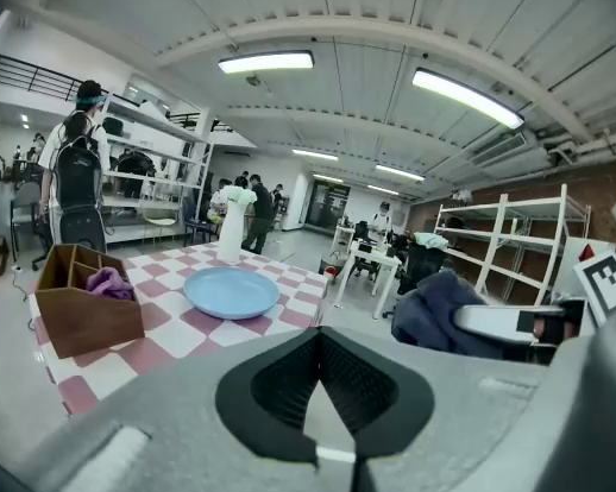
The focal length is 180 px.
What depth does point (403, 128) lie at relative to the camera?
8.304ft

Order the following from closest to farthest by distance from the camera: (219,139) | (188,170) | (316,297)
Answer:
(316,297)
(188,170)
(219,139)

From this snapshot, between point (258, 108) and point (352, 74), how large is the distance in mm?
2160

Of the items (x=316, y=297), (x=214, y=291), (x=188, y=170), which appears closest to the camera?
(x=214, y=291)

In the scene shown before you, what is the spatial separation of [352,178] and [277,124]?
8.479 feet

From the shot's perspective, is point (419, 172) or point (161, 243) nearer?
point (161, 243)

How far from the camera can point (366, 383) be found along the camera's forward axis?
6.5 cm

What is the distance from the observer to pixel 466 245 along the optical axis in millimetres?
2855

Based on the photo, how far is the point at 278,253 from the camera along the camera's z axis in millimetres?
3634

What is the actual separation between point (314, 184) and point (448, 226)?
3.780 metres

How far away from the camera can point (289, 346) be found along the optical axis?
83mm

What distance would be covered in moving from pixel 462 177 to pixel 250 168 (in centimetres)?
577.1

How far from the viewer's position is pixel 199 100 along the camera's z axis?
2.548m

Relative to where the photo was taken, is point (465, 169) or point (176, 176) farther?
point (176, 176)

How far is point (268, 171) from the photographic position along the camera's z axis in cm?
505.0

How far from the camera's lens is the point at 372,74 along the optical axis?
156.2 centimetres

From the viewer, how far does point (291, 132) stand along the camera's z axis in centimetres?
377.5

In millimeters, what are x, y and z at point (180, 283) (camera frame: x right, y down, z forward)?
(-358, 107, 449)

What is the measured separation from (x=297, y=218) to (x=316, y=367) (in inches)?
211.04

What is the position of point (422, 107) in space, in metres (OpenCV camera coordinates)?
(1.583, -1.941, 1.838)

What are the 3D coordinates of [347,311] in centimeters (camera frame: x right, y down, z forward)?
(46.6, 79.0, 204.8)

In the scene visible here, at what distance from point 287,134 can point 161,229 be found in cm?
339.5

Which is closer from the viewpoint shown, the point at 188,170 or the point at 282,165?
the point at 188,170
